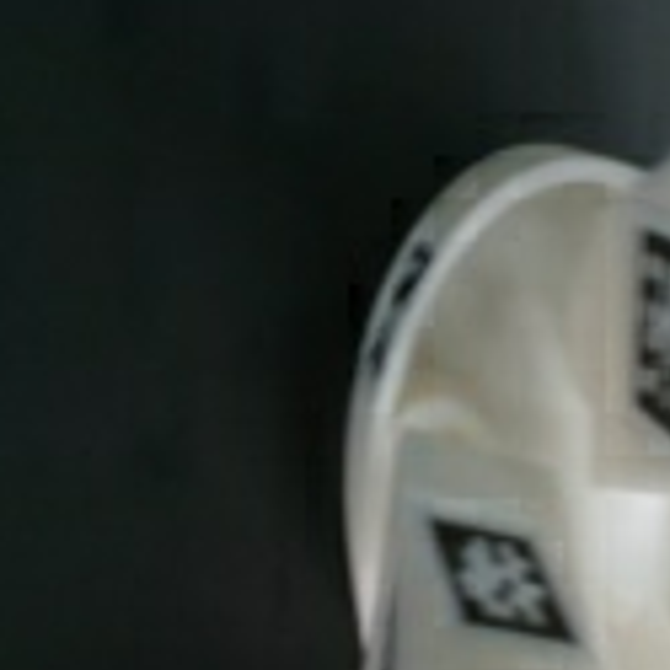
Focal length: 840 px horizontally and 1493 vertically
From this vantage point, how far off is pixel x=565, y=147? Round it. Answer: around 21 cm
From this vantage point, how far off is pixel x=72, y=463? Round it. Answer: around 21 cm
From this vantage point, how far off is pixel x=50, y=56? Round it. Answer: around 20 cm
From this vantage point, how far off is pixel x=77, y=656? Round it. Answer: around 21 cm
